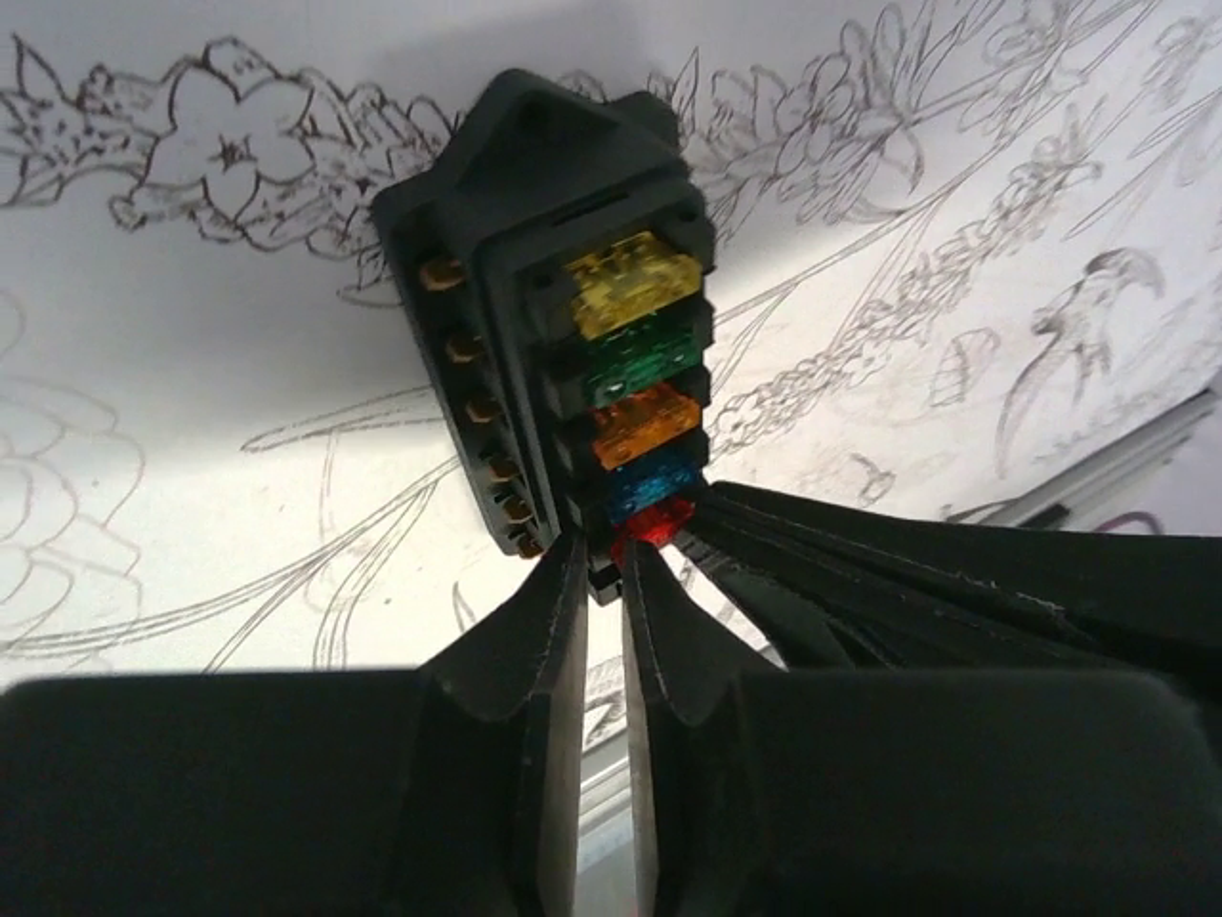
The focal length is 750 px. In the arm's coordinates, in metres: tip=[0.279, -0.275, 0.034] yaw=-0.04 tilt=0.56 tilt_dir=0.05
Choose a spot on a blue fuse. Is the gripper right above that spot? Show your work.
Blue fuse: pixel (642, 482)
Going straight down, the gripper lands at: (580, 551)
Gap right in the picture ≈ 0.010 m
Gap up in the picture ≈ 0.019 m
Picture right, in the arm's axes = (cos(yaw), sin(yaw)) = (cos(-0.04), sin(-0.04)) = (0.999, -0.040)
Picture up, in the arm's axes = (-sin(yaw), cos(yaw)) = (0.040, 0.999)
Move = gap right × picture right + gap up × picture up = 0.010 × (0.999, -0.040) + 0.019 × (0.040, 0.999) = (0.011, 0.019) m
New position = tip + move = (0.279, -0.275) + (0.011, 0.019) = (0.290, -0.256) m
Distance to move = √(0.011² + 0.019²) = 0.022 m
Lined up (within 0.02 m)? 0.022 ≥ 0.02, so no
